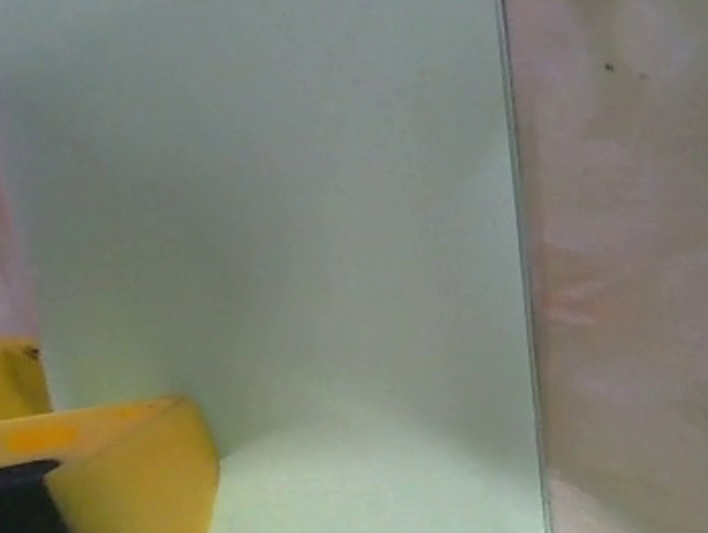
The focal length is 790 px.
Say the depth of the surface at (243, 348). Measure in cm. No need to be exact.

Roughly 13 cm from the viewpoint.

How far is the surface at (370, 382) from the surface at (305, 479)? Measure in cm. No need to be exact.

roughly 3 cm

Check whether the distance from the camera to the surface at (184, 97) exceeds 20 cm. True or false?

false

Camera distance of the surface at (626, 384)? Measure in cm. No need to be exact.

Around 9 cm.

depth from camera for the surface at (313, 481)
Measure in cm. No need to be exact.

Somewhere near 13 cm.

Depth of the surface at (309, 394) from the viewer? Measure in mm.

Roughly 127 mm.

